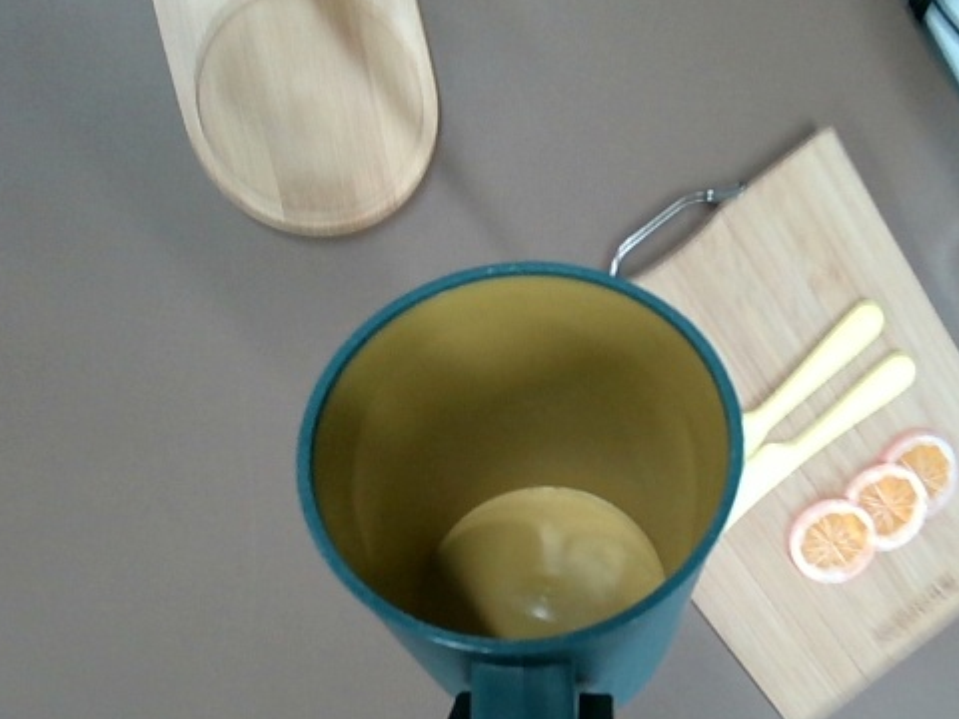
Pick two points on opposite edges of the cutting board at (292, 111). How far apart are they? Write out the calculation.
Actual span ≈ 13.7 cm
Opposite edges: (182, 111), (438, 111)
Span in the image = 438 - 182 = 256 px
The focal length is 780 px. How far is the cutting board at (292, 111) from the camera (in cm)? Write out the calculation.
Distance = focal length * actual span / span in the image = 780 * 13.7 / 256 = 41.7 cm
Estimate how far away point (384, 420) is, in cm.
16.7
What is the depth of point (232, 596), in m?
0.48
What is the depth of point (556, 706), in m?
0.13
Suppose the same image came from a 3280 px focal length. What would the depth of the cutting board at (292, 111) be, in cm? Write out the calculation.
Distance = focal length * actual span / span in the image = 3280 * 13.7 / 256 = 175.5 cm
